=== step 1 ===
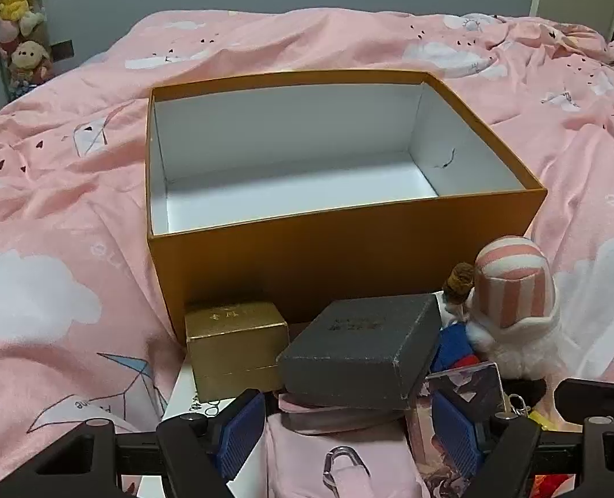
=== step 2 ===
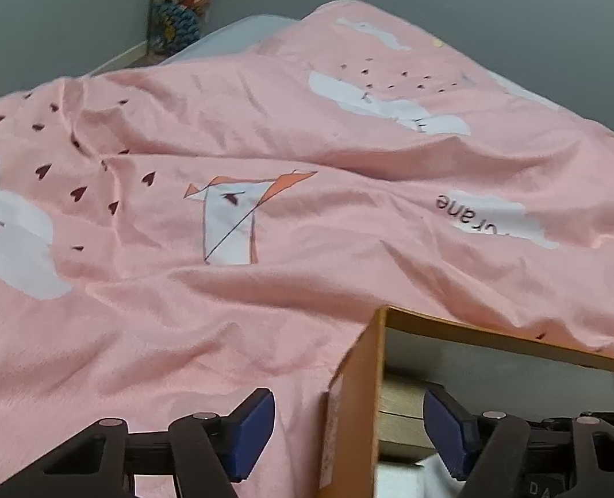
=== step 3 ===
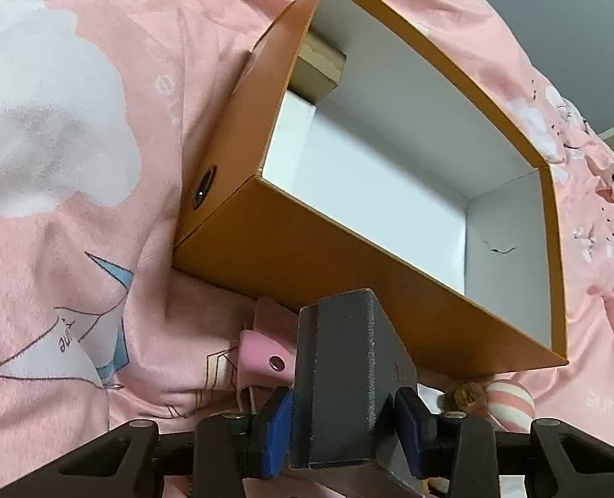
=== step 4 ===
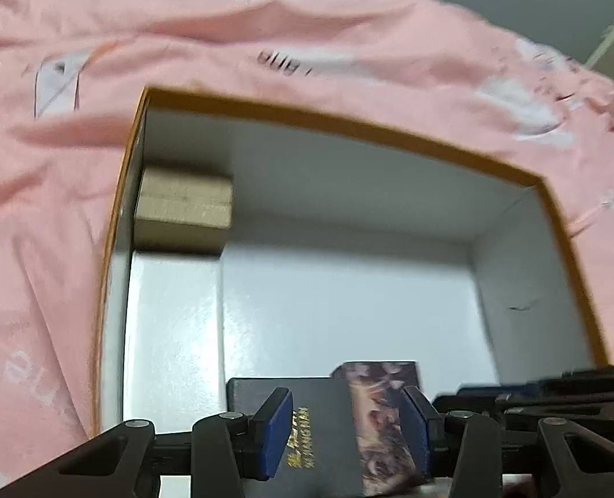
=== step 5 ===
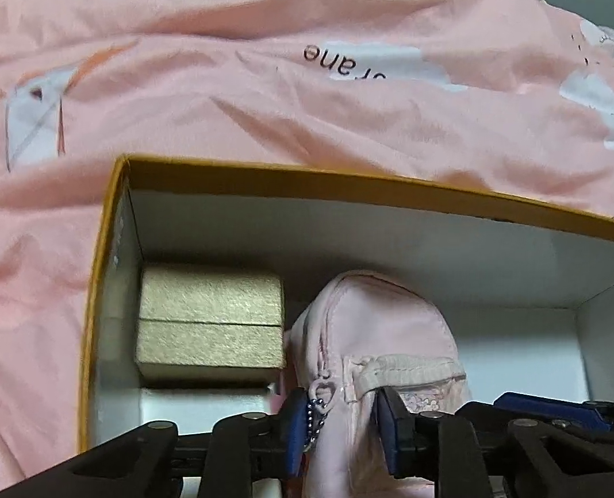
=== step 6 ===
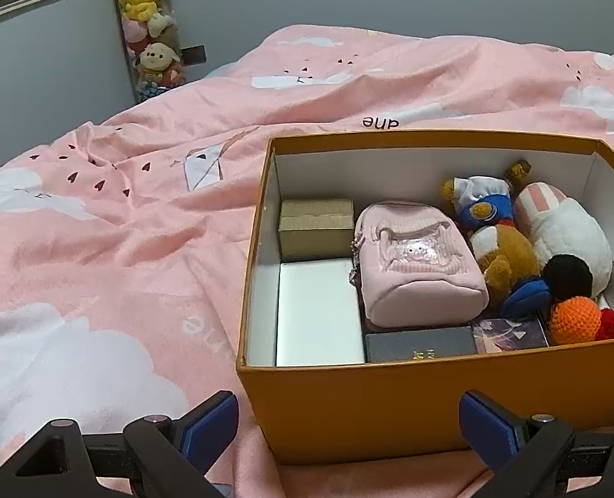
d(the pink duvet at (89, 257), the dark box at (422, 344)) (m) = 0.277
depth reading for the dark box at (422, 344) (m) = 0.276
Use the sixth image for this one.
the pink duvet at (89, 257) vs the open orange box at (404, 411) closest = open orange box
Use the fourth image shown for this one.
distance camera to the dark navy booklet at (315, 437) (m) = 0.229
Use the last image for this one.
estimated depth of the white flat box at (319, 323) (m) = 0.303
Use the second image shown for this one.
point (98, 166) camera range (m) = 0.343
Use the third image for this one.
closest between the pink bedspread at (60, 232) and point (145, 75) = pink bedspread at (60, 232)
